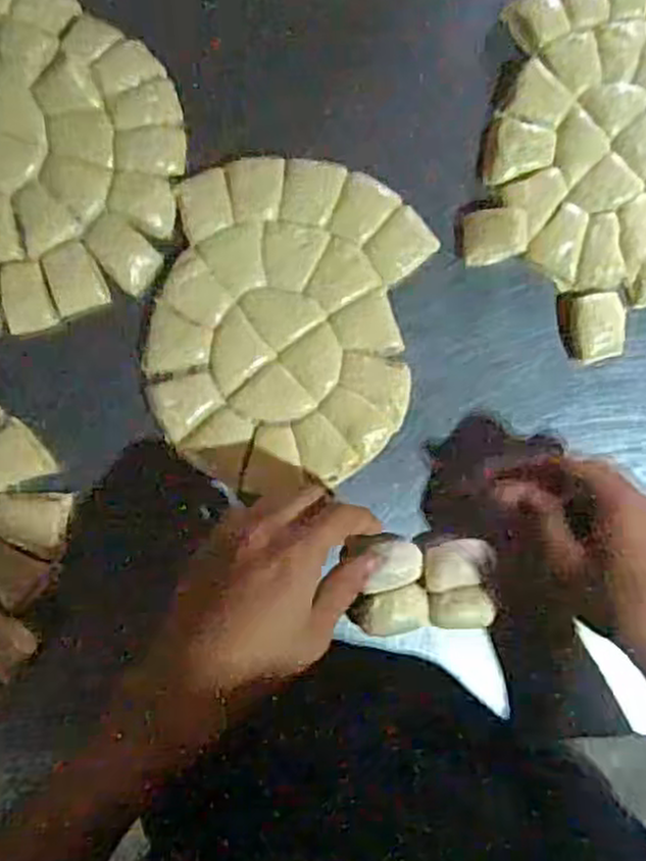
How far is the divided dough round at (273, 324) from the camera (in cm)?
49.8
